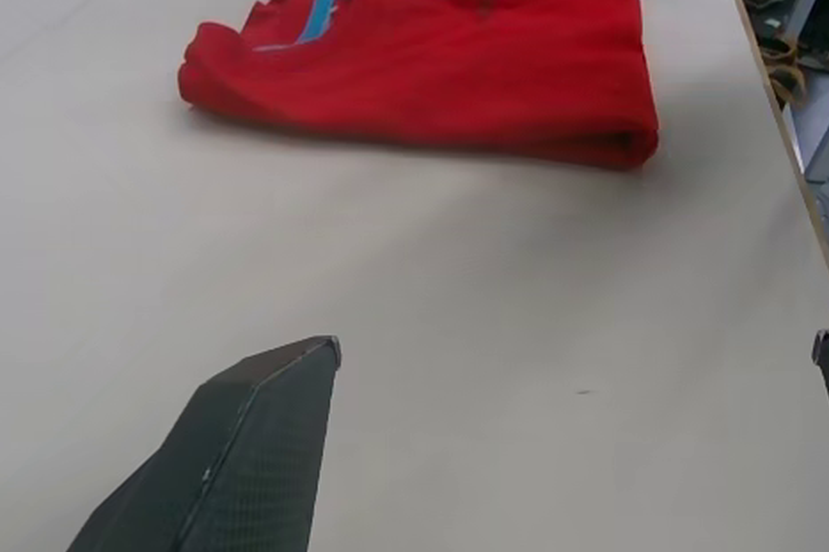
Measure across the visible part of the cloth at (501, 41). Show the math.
Actual size ≈ 19.1 cm
Opposite edges: (250, 13), (646, 58)
Size in pixels = √((646 - 250)² + (58 - 13)²) = 399 px
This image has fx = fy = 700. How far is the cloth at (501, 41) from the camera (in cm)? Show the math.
Depth = focal length · actual size / size in pixels = 700 · 19.1 / 399 = 33.5 cm
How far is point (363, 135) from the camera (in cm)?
27.9
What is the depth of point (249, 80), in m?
0.282
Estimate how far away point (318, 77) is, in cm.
30.0
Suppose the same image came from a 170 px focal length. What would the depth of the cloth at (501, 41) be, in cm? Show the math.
Depth = focal length · actual size / size in pixels = 170 · 19.1 / 399 = 8.1 cm
